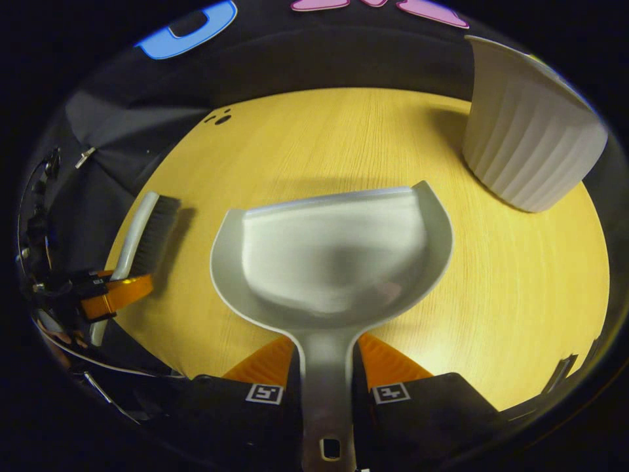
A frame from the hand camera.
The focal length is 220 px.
3D dist point (x=379, y=239) to point (x=487, y=302) = 14.0 cm
depth at point (x=442, y=377) = 5.7 cm
point (x=257, y=163) ↔ point (x=468, y=233) distance = 32.1 cm
range point (x=467, y=224) to point (x=442, y=377) = 20.0 cm
